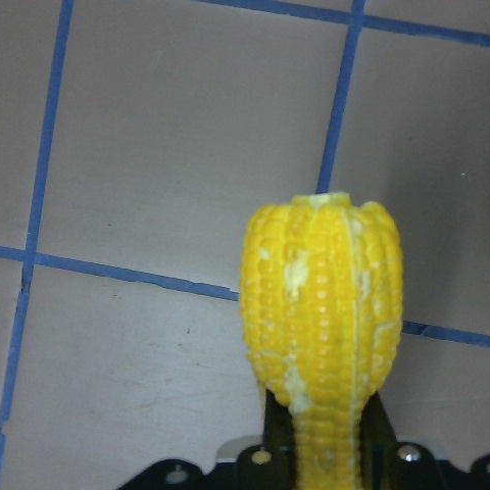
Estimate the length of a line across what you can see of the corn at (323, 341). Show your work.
Actual size ~ 4.9 cm
Edges: (245, 341), (398, 341)
Apparent size = 398 - 245 = 153 px
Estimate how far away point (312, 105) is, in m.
0.391
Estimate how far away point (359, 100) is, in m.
0.388
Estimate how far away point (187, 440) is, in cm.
41.1
